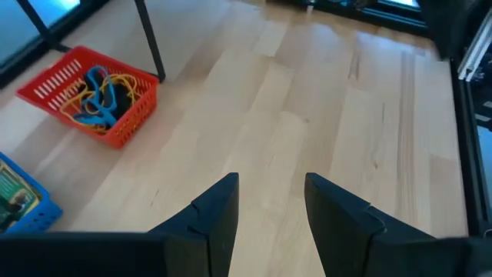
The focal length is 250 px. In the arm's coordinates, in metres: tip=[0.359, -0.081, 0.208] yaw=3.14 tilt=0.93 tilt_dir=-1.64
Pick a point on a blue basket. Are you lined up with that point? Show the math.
Blue basket: at (24, 208)
Going straight down, the gripper lands at: (240, 258)
Gap right in the image ≈ -0.236 m
Gap up in the image ≈ 0.041 m
Image right, in the arm's axes = (cos(yaw), sin(yaw)) = (cos(3.14), sin(3.14)) = (-1.000, 0.002)
Image up, in the arm's axes = (-sin(yaw), cos(yaw)) = (-0.002, -1.000)
Move = gap right × image right + gap up × image up = -0.236 × (-1.000, 0.002) + 0.041 × (-0.002, -1.000) = (0.236, -0.041) m
Target = tip + move = (0.359, -0.081) + (0.236, -0.041) = (0.595, -0.122) m
Distance to move = √(0.236² + (-0.041)²) = 0.240 m
Lined up (within 0.02 m)? 0.240 ≥ 0.02, so no
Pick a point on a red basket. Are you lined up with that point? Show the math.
Red basket: at (115, 126)
Going straight down, the gripper lands at: (240, 258)
Gap right in the image ≈ -0.161 m
Gap up in the image ≈ 0.140 m
Image right, in the arm's axes = (cos(yaw), sin(yaw)) = (cos(3.14), sin(3.14)) = (-1.000, 0.002)
Image up, in the arm's axes = (-sin(yaw), cos(yaw)) = (-0.002, -1.000)
Move = gap right × image right + gap up × image up = -0.161 × (-1.000, 0.002) + 0.140 × (-0.002, -1.000) = (0.161, -0.140) m
Target = tip + move = (0.359, -0.081) + (0.161, -0.140) = (0.520, -0.221) m
Distance to move = √(0.161² + (-0.140)²) = 0.213 m
Lined up (within 0.02 m)? 0.213 ≥ 0.02, so no
